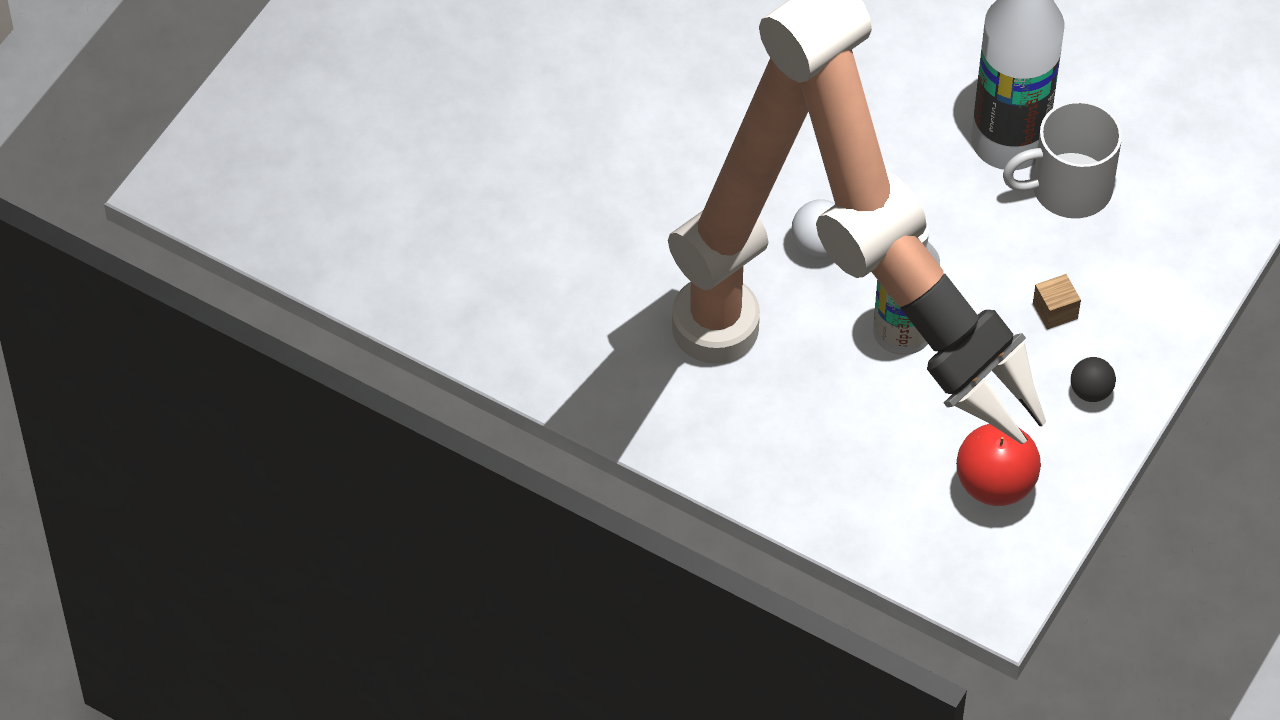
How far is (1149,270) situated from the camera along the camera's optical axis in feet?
13.130

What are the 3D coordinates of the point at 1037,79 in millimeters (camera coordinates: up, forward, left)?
(268, 3947, -380)

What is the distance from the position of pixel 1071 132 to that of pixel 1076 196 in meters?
0.076

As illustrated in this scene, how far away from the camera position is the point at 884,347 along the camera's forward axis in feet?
12.959

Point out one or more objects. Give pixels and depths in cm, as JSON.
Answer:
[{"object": "ball", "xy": [1093, 379], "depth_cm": 388.7}]

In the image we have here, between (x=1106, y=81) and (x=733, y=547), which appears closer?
(x=1106, y=81)

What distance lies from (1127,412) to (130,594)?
1.084m

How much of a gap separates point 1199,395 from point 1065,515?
1027mm

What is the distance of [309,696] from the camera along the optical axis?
4.254 meters

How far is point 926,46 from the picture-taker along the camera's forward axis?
4.150m

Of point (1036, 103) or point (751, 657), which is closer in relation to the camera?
point (751, 657)

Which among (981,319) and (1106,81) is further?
(1106,81)

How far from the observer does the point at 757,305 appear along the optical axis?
3940 mm

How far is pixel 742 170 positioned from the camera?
11.972ft

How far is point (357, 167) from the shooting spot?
4.067 m

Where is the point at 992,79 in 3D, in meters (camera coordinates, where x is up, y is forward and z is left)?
(0.269, 3.962, -0.338)

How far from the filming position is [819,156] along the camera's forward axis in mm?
4076

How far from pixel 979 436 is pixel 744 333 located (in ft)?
0.839
